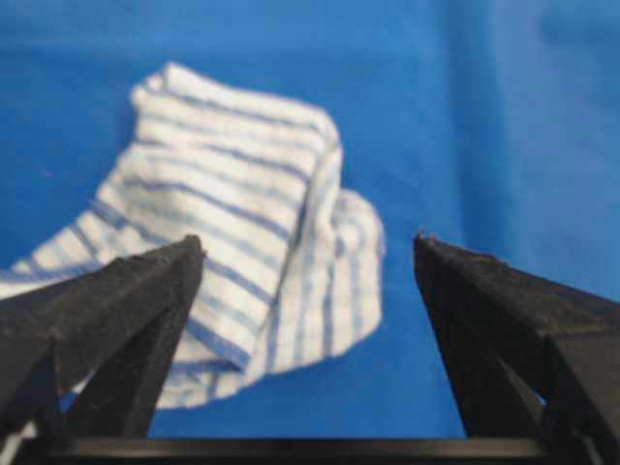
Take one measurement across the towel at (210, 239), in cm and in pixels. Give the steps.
Physical span ≈ 15.4 cm
Edges: (112, 169), (354, 344)
Span in pixels = √((354 - 112)² + (344 - 169)²) = 299 px
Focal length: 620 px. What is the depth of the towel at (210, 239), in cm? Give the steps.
Distance = focal length × physical span / span in pixels = 620 × 15.4 / 299 = 31.9 cm
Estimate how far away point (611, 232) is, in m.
0.318
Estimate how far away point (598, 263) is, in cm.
31.3
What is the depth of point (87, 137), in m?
0.337
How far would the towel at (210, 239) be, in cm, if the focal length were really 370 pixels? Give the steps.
Distance = focal length × physical span / span in pixels = 370 × 15.4 / 299 = 19.1 cm
